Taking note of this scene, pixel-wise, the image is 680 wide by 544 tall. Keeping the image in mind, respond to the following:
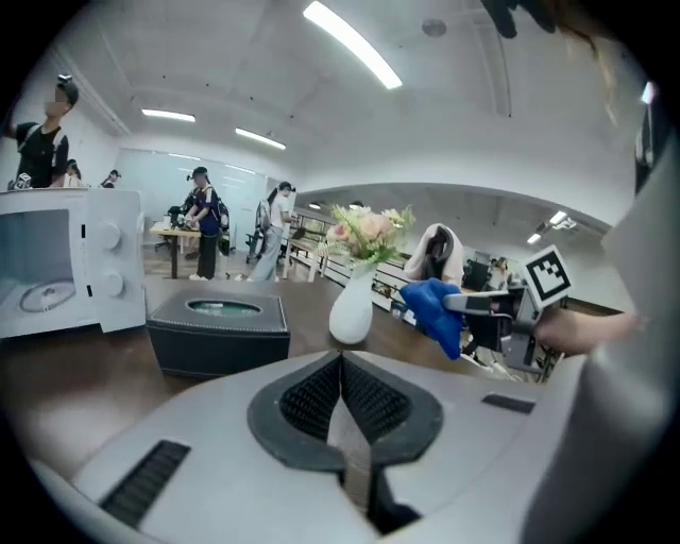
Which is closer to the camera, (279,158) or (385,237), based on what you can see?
(385,237)

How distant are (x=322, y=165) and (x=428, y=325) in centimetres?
497.9

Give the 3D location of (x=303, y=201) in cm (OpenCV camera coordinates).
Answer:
(-126.9, -251.1, 536.3)

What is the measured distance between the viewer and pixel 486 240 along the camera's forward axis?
3515mm

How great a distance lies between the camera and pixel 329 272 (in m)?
3.885

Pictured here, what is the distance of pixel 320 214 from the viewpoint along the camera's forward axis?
5.560m

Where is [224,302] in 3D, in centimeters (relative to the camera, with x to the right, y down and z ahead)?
(-19.8, 5.3, 24.1)

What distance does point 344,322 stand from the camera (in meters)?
0.352

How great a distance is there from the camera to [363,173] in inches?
120.46

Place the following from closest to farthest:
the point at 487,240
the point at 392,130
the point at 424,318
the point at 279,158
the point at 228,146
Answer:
1. the point at 424,318
2. the point at 392,130
3. the point at 228,146
4. the point at 487,240
5. the point at 279,158

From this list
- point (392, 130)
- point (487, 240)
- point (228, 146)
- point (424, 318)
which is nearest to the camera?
point (424, 318)

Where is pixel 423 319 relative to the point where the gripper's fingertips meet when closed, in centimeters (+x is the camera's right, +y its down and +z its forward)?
(13.7, 2.9, 14.1)

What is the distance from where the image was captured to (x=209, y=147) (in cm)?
277.6

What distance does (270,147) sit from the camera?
3.756m

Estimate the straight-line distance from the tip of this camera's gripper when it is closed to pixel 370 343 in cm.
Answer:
32.4

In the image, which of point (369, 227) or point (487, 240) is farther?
point (487, 240)

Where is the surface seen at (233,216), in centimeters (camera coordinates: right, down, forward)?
(-290.2, -152.6, 380.6)

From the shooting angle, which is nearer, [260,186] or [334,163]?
[334,163]

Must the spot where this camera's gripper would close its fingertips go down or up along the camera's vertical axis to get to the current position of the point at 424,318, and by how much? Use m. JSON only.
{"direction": "down", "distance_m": 0.026}

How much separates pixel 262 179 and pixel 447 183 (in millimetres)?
4654

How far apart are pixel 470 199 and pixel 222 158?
21.631ft

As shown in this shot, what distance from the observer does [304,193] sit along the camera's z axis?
494.4cm

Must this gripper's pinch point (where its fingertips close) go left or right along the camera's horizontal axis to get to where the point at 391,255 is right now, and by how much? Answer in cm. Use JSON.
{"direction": "right", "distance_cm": 10.7}

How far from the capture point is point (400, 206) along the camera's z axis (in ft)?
14.797

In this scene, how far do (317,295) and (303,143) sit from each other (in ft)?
17.836

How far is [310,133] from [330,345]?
16.274 feet

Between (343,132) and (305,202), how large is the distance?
2711mm
